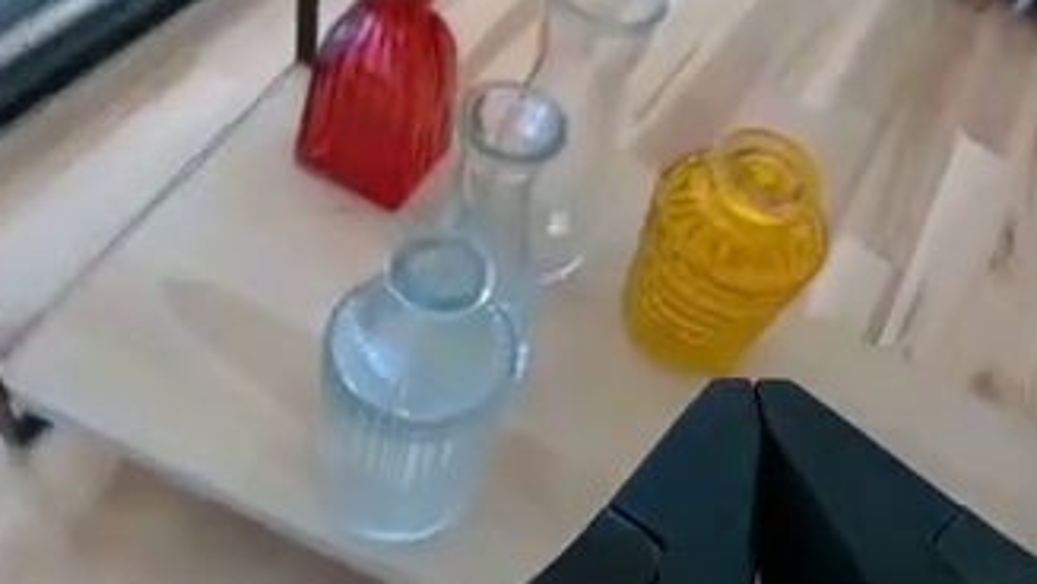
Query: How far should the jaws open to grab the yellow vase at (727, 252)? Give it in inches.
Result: About 3 in, judging by the image.
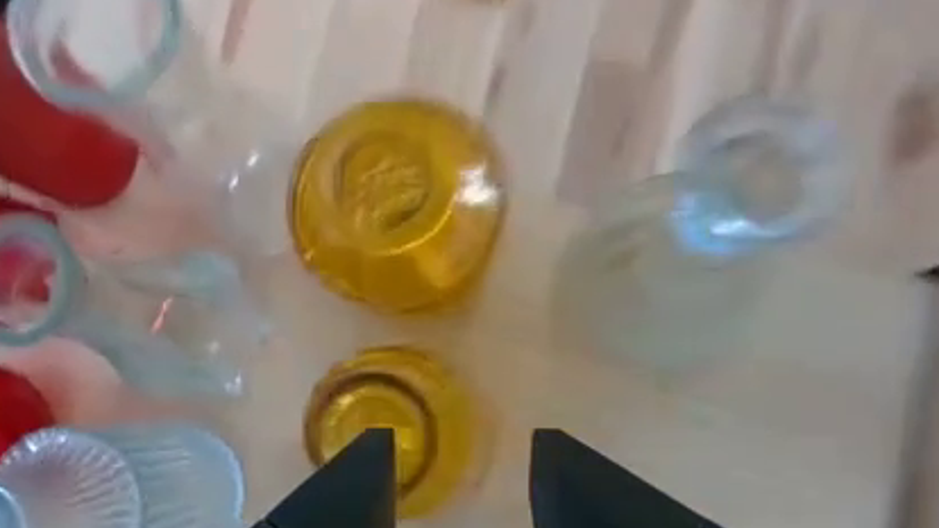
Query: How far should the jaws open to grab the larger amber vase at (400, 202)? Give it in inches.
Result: About 3 in, judging by the image.
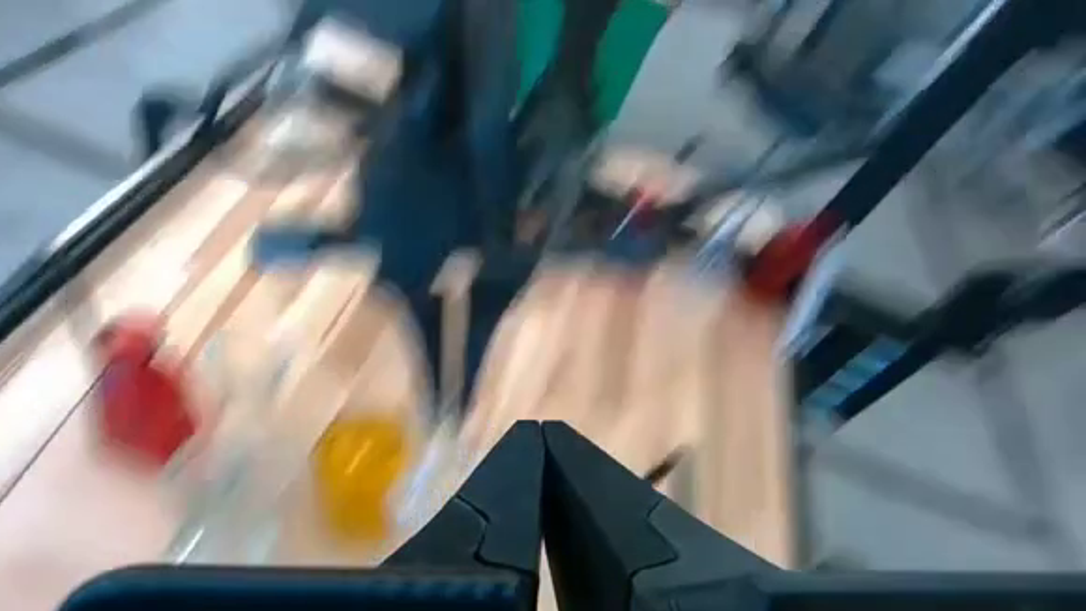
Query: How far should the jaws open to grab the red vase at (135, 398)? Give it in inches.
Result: About 2 in, judging by the image.
